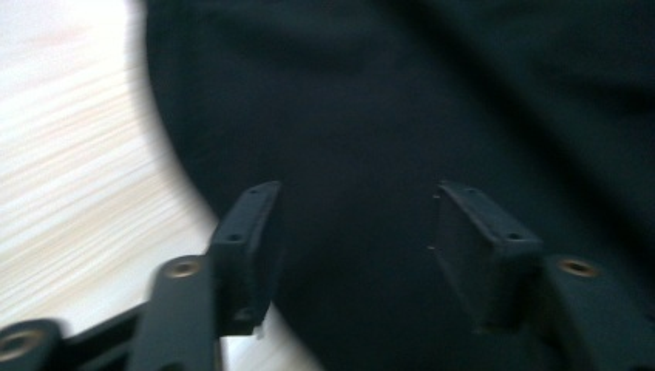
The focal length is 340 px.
> Depth reading at the surface at 74,262? (Unit: cm) Just the number.
14.5
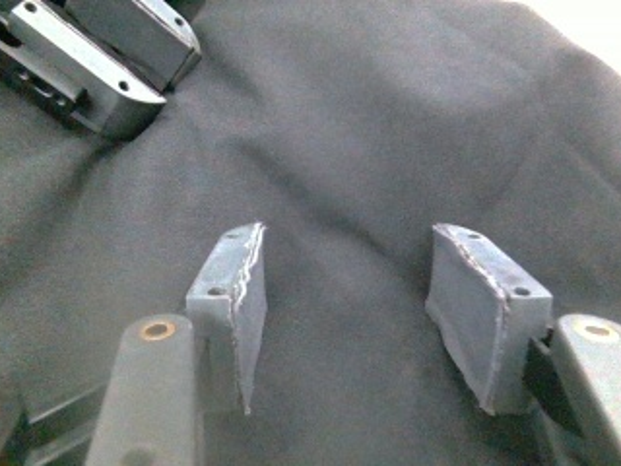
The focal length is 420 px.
> Depth reading at the garment at 406,127? (Unit: cm) Just the number.
15.3
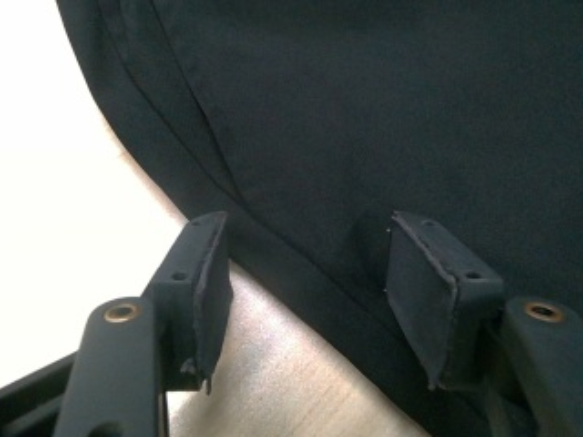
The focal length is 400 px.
> Depth reading at the surface at 456,330? (Unit: cm) Just the number.
7.7
